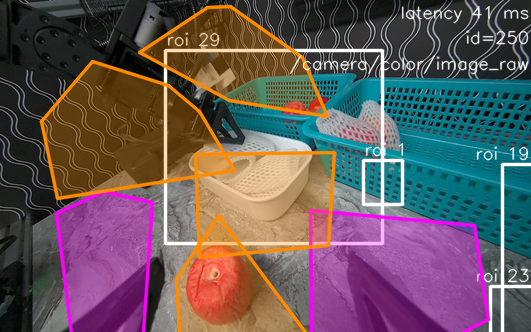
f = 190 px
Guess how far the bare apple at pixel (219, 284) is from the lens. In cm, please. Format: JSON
{"answer_cm": 19.2}
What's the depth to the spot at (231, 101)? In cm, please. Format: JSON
{"answer_cm": 60.1}
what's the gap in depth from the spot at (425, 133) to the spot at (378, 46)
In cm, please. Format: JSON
{"answer_cm": 6.9}
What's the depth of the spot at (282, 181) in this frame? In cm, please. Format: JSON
{"answer_cm": 31.8}
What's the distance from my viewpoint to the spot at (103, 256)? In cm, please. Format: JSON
{"answer_cm": 33.3}
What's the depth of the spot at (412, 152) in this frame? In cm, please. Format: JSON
{"answer_cm": 36.1}
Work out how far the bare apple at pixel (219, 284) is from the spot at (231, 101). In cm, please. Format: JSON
{"answer_cm": 51.1}
